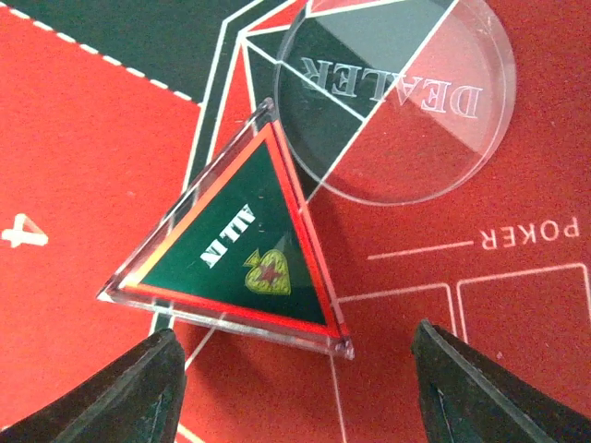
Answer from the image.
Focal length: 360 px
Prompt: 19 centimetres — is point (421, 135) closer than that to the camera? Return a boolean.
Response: true

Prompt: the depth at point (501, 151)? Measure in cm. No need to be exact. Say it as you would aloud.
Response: ten centimetres

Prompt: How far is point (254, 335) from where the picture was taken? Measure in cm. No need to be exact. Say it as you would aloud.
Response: ten centimetres

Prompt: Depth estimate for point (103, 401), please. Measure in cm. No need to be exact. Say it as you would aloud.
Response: six centimetres

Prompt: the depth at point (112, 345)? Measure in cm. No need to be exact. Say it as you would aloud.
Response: ten centimetres

